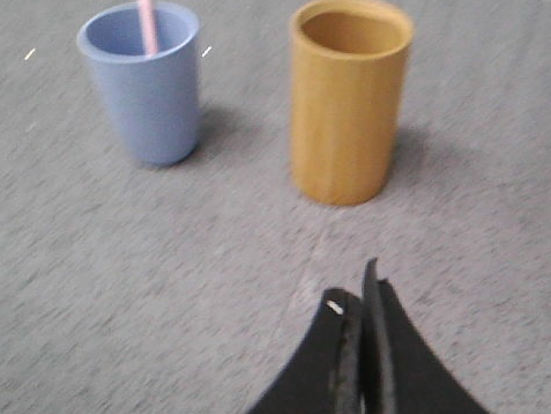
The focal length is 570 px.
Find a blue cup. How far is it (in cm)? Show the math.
Pixel: (148, 91)
Opposite edges: (138, 7), (138, 160)
Size in the image = 160 - 7 = 153 px
True size ~ 11.6 cm
Distance from the camera = focal length * true size / size in the image = 570 * 11.6 / 153 = 43.2 cm
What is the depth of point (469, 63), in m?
0.605
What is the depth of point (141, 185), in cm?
44.2
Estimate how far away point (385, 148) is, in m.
0.418
